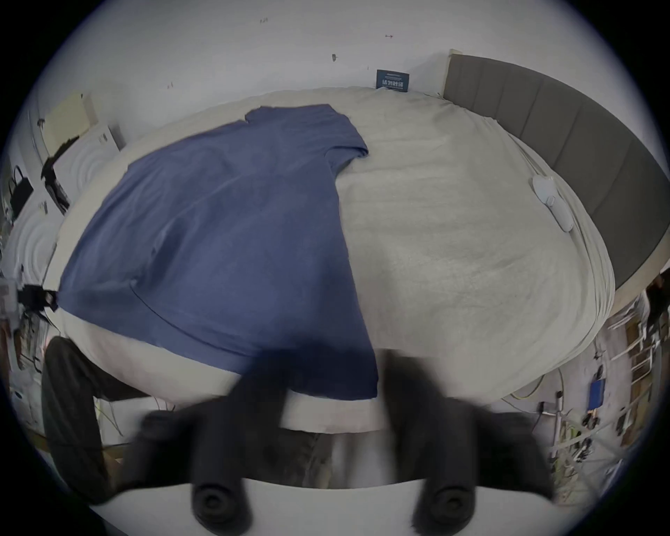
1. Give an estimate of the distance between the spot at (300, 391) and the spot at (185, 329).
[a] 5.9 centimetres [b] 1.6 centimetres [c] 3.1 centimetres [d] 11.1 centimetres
[d]
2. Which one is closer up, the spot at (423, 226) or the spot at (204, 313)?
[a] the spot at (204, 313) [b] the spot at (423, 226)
[a]
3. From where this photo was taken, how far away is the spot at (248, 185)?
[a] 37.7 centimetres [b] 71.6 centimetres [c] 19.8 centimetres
[c]
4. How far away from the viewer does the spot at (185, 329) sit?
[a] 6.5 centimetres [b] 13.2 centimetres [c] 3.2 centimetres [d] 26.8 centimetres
[b]
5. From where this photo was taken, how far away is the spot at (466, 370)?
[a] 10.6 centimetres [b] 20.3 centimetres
[a]
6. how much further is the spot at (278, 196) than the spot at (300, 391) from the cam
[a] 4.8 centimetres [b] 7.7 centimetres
[b]
